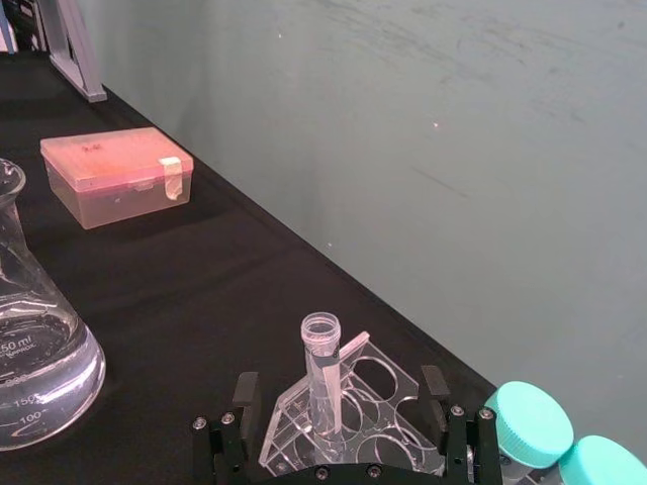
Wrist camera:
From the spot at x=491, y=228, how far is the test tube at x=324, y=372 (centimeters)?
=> Approx. 54.0cm
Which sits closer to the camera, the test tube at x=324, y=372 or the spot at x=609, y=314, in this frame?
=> The test tube at x=324, y=372
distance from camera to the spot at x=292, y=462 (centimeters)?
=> Approx. 25.0cm
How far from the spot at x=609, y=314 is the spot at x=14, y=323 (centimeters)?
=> Approx. 68.8cm
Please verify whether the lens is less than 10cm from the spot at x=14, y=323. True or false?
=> False
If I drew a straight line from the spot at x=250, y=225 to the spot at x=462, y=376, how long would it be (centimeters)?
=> Approx. 26.1cm
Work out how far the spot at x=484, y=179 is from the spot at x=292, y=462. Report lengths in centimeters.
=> Approx. 52.7cm
